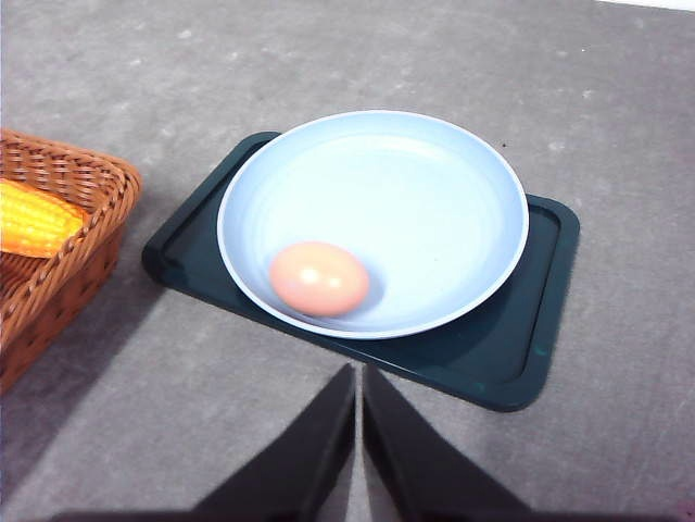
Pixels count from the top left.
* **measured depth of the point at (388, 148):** 0.379 m
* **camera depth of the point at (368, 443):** 0.097 m
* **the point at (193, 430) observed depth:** 0.261 m
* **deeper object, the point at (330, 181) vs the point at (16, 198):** the point at (330, 181)
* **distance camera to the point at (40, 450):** 0.257 m
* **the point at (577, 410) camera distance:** 0.260 m
